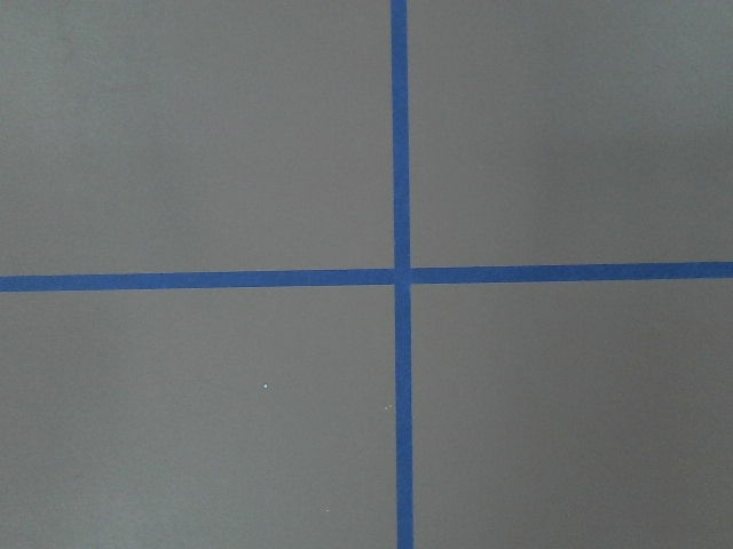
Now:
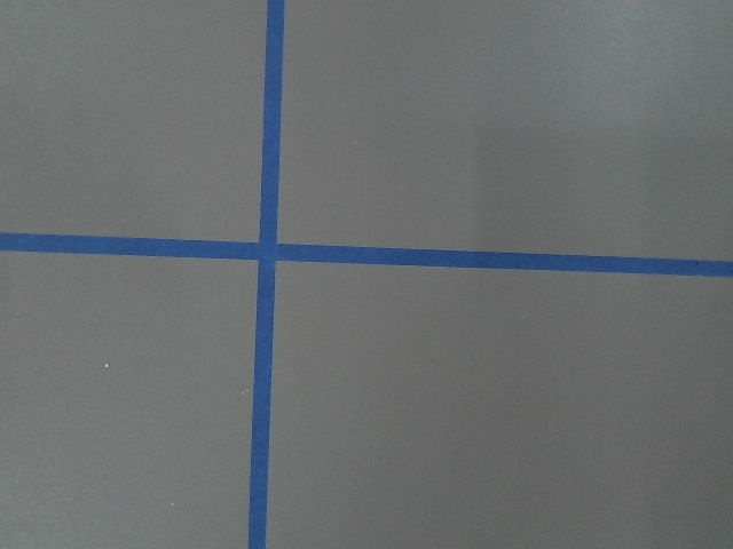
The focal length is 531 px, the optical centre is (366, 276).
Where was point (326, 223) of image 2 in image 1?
[456, 246]
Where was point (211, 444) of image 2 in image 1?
[360, 456]
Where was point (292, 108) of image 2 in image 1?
[418, 140]
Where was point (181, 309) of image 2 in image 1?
[327, 333]
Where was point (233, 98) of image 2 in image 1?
[363, 136]
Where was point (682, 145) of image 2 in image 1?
out of view
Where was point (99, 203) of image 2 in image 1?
[250, 241]
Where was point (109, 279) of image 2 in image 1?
[263, 309]
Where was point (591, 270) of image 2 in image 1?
[726, 277]
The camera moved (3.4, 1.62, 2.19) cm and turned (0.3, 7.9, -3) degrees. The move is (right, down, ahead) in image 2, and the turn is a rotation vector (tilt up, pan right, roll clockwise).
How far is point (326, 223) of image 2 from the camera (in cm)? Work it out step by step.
In image 1: (456, 246)
Lens distortion: small
With the camera's turn undone = (456, 246) rotated by (-0.3, -7.9, 3) degrees = (383, 252)
Disparity in x = 383 - 326 = 57 px
Pixels from centre = 383 - 366 = 17 px
Depth = (focal length · move right - pixels from centre · move ahead) / disparity = (531 · 3.4 - 17 · 2.19) / 57 = (1805.4 - 37.23) / 57 = 1768.17 / 57 = 31.0 cm
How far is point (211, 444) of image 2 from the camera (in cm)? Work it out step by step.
In image 1: (360, 456)
Lens distortion: small
With the camera's turn undone = (360, 456) rotated by (-0.3, -7.9, 3) degrees = (276, 459)
Disparity in x = 276 - 211 = 65 px
Pixels from centre = 276 - 366 = -90 px
Depth = (focal length · move right - pixels from centre · move ahead) / disparity = (531 · 3.4 - (-90) · 2.19) / 65 = (1805.4 - (-197.1)) / 65 = 2002.5 / 65 = 30.8 cm
